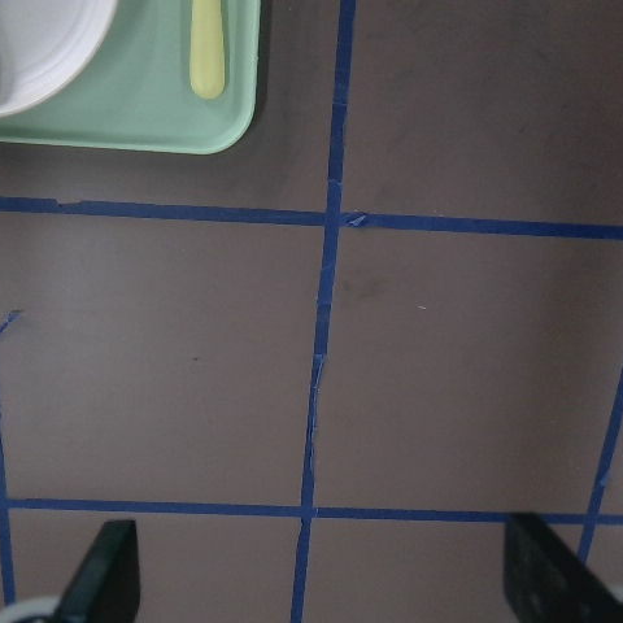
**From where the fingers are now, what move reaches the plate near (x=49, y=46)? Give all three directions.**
left 16 cm, up 20 cm and forward 24 cm

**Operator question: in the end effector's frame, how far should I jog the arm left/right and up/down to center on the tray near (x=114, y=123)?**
left 12 cm and up 16 cm

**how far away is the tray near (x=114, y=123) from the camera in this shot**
40 cm

